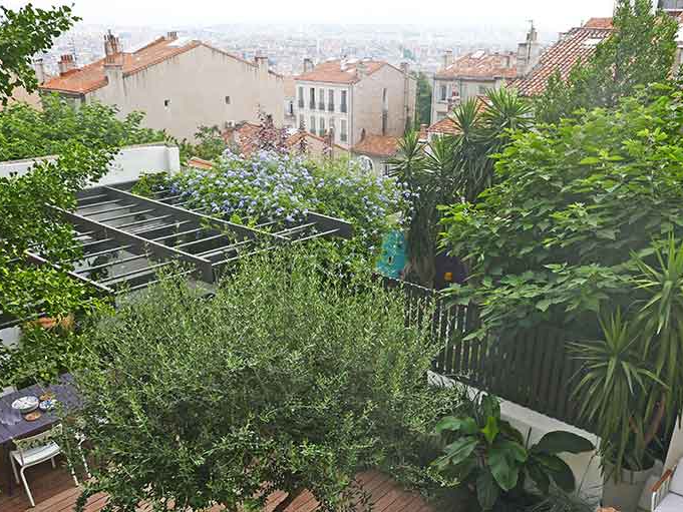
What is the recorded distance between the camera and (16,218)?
317 cm

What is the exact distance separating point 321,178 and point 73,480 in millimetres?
4432

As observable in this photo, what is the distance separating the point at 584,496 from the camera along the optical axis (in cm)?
458

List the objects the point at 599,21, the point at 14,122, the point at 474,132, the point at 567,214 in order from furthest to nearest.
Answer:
the point at 599,21 → the point at 14,122 → the point at 474,132 → the point at 567,214

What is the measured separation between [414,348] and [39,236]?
7.13 ft

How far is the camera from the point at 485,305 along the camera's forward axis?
15.1ft

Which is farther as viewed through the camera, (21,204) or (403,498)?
(403,498)

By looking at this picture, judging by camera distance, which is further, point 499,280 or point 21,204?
point 499,280

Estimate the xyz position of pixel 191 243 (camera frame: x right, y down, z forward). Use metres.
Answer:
(-1.44, -0.12, 5.73)

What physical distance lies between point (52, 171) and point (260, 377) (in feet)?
5.51

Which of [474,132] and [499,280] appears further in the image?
[474,132]

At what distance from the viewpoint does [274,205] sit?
665cm

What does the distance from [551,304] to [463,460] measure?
1.33m

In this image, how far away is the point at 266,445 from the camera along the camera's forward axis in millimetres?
2797

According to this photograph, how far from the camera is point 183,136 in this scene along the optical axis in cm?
2211

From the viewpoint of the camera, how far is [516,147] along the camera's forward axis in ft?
17.4

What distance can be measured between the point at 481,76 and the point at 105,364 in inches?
1105

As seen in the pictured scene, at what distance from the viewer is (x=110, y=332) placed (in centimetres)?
343

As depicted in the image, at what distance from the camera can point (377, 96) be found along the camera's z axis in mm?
33512

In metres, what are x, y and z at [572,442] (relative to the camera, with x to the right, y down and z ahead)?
(1.74, 1.41, 4.42)

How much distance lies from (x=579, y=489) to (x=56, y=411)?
3800 mm

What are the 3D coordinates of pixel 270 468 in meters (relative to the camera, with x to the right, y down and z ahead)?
(-0.36, 1.09, 3.06)

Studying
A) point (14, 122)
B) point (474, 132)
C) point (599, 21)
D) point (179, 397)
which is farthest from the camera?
point (599, 21)
